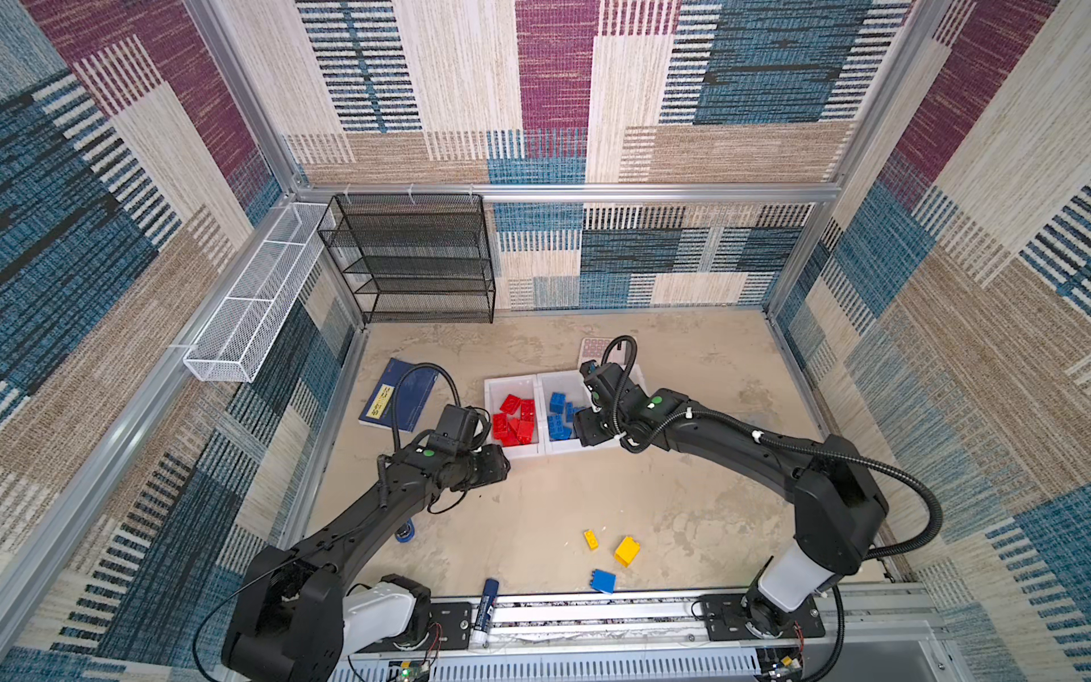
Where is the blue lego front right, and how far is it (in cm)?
(601, 579), 79.5 cm
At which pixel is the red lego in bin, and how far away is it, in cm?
(509, 404), 100.9 cm
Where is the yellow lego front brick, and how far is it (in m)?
(626, 552), 0.804 m
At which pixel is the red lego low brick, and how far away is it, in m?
(528, 415), 0.996 m
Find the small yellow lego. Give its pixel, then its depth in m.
(591, 539), 0.825 m
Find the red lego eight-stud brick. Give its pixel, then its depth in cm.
(524, 432), 95.2 cm
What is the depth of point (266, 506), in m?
0.854
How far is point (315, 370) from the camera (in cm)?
104.5
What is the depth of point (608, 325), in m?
1.194
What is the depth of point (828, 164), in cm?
93.9
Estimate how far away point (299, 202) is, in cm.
94.0
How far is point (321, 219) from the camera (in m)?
0.883
